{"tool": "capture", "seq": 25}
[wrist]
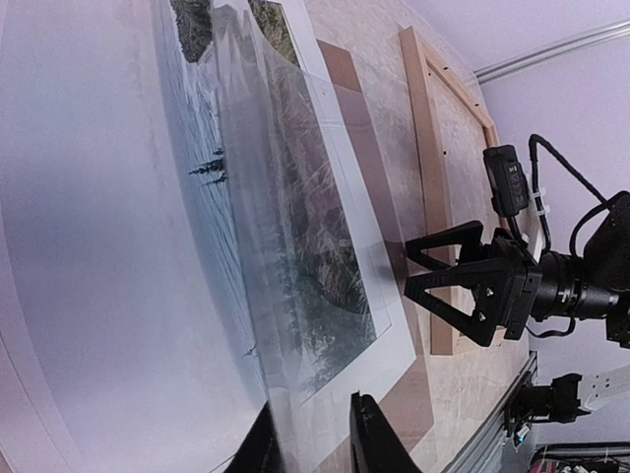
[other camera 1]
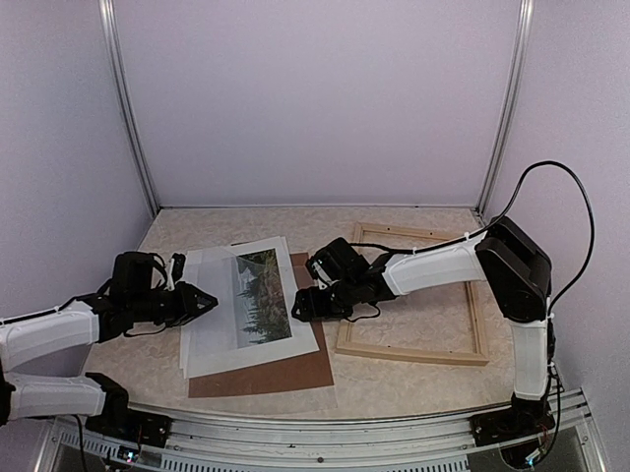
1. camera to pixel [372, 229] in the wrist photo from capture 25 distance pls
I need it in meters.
0.295
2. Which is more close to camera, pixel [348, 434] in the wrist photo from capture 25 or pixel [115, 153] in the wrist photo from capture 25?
pixel [115, 153] in the wrist photo from capture 25
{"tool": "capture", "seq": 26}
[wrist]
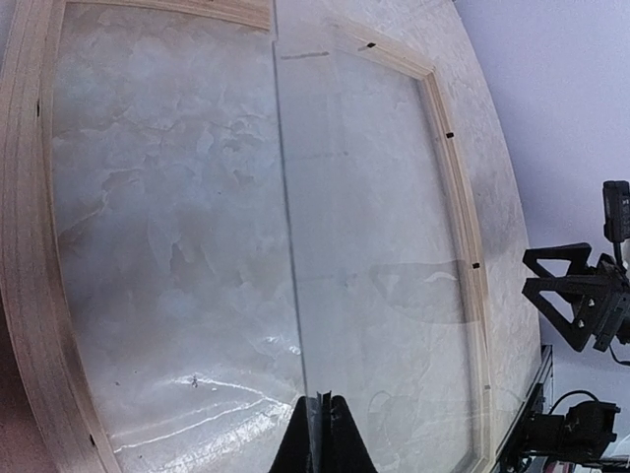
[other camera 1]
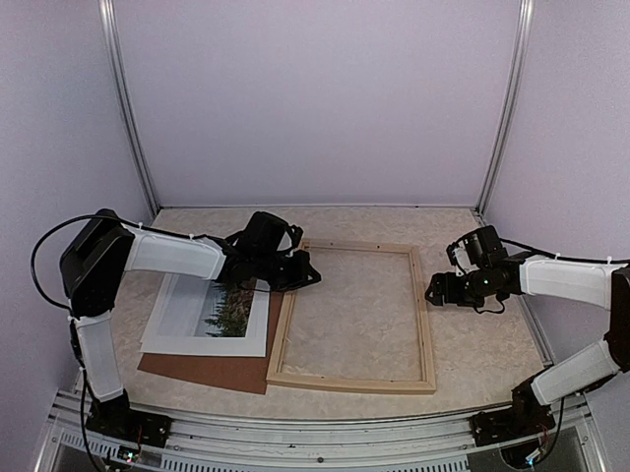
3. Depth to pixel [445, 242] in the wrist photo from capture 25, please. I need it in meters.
0.300
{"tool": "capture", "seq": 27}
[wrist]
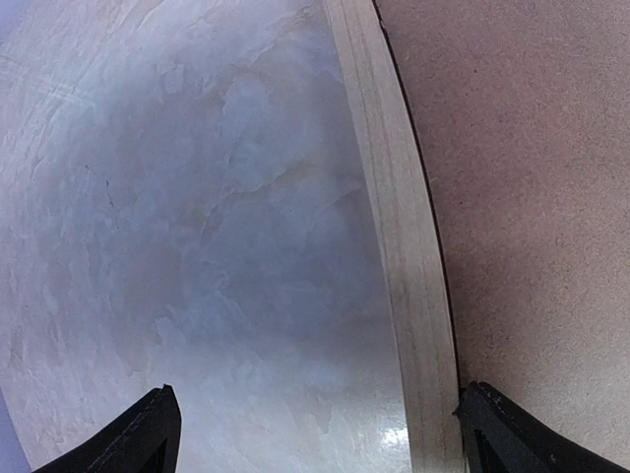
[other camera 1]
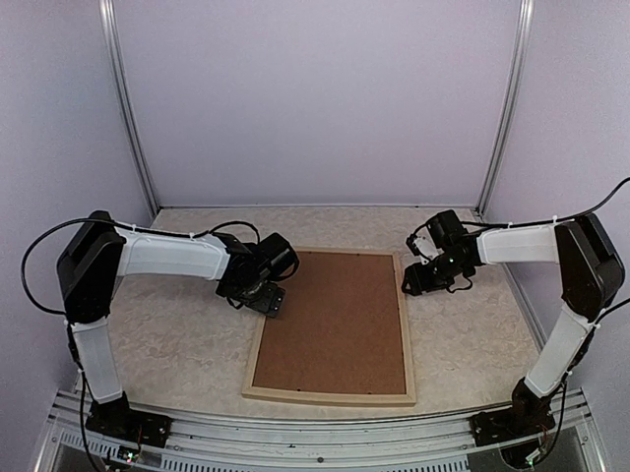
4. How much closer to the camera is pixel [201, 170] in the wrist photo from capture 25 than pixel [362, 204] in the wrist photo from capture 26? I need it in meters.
0.045
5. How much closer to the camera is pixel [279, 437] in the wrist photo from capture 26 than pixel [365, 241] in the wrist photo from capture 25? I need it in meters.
0.116
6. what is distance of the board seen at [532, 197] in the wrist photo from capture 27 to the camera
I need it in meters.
0.097
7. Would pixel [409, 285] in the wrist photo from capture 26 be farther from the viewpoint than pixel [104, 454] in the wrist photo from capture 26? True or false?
True
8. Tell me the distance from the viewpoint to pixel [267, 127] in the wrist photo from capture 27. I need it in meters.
0.143
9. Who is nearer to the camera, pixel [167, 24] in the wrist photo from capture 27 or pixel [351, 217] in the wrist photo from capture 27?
pixel [351, 217] in the wrist photo from capture 27
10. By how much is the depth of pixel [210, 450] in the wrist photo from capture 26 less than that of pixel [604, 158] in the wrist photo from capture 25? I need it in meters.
0.456
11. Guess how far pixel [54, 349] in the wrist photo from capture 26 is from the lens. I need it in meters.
0.090
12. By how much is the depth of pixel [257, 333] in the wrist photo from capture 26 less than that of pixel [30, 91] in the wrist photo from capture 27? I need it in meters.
0.053
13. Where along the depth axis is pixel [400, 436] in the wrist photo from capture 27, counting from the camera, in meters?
0.124
